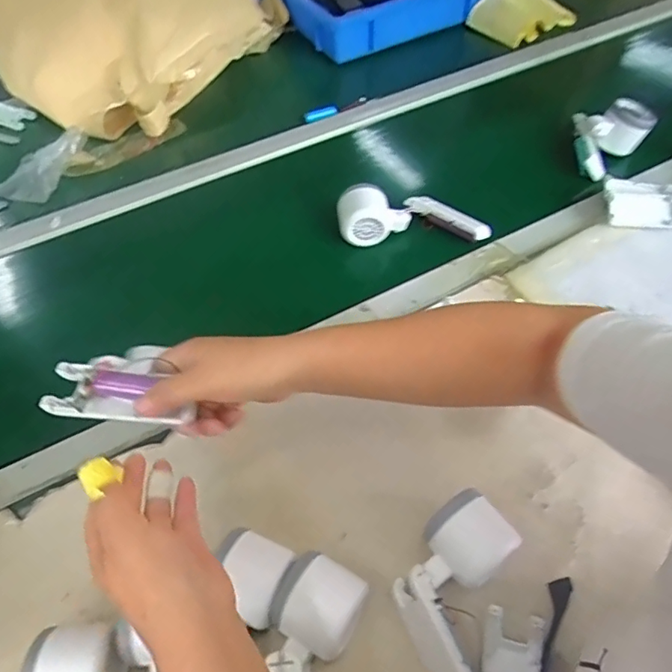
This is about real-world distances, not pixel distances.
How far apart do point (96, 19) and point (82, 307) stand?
1.483ft

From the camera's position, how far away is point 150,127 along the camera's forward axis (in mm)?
768

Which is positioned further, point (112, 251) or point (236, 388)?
point (112, 251)

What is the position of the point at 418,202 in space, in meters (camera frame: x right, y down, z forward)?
(0.101, -0.162, 0.627)

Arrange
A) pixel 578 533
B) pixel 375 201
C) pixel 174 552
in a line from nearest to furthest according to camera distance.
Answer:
pixel 174 552 → pixel 578 533 → pixel 375 201

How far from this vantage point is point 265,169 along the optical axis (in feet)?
2.209

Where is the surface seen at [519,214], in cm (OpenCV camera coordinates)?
(37.6, -24.9, 105.4)

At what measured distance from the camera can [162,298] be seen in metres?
0.686

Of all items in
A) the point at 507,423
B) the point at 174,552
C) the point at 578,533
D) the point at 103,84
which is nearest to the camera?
the point at 174,552

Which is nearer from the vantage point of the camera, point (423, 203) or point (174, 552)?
point (174, 552)

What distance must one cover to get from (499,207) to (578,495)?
0.754 meters

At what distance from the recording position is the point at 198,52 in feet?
2.586

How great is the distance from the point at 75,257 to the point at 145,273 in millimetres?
93

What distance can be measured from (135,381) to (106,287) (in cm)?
35.3

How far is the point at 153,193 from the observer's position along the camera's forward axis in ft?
2.272

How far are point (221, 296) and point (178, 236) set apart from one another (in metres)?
0.093

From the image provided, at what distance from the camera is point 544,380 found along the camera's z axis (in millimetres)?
365

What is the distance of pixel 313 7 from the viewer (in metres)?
0.847

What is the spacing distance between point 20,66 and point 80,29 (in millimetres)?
118

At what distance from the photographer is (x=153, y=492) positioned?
372mm

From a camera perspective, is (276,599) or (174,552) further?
(276,599)

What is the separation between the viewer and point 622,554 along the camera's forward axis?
0.411 meters

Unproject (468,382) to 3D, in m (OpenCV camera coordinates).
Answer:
(0.097, 0.034, 0.380)
